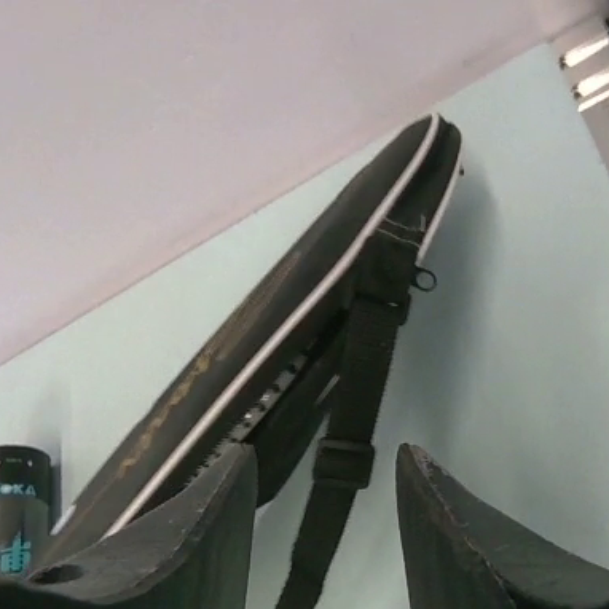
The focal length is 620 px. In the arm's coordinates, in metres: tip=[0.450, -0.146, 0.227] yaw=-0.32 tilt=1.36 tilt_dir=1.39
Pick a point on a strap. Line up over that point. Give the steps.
Strap: at (343, 466)
Spot straight below the gripper: (547, 561)
Error right in the picture: about -0.038 m
Error up in the picture: about 0.022 m
Picture right, in the arm's axes = (cos(yaw), sin(yaw)) = (cos(-0.32), sin(-0.32)) = (0.949, -0.315)
Picture up, in the arm's axes = (-sin(yaw), cos(yaw)) = (0.315, 0.949)
Move = error right * picture right + error up * picture up = -0.038 * (0.949, -0.315) + 0.022 * (0.315, 0.949) = (-0.029, 0.033) m
Goal = tip + move = (0.450, -0.146) + (-0.029, 0.033) = (0.421, -0.113) m
Distance to move = sqrt((-0.029)^2 + 0.033^2) = 0.044 m
Already lined up (within 0.02 m)? 0.044 >= 0.02, so no
